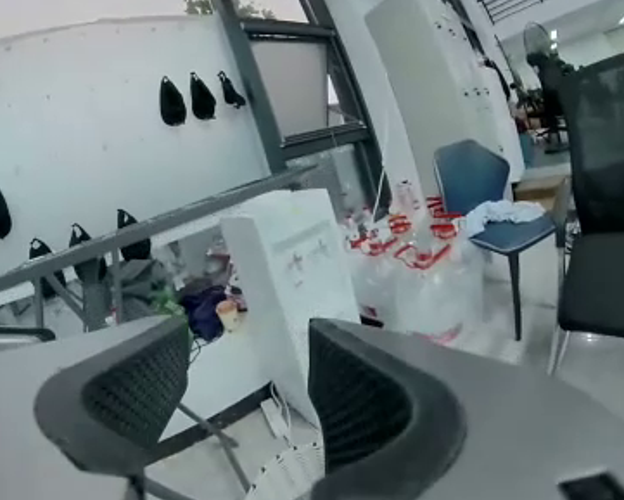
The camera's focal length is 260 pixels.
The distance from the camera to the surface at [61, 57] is 62.5cm.
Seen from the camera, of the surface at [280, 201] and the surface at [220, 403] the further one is the surface at [220, 403].
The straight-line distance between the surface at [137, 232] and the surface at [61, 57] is 126.4cm.
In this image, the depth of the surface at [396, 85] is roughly 155.3cm.
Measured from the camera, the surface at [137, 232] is 28.7cm away.
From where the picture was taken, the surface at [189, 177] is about 112.5cm away.
